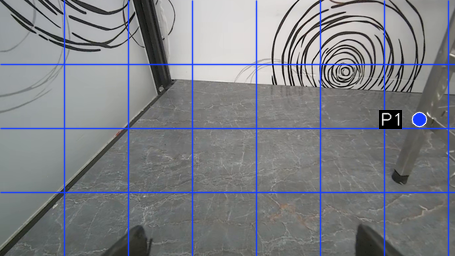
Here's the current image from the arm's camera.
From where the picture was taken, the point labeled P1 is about 236 mm away.
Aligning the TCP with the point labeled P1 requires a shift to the right.
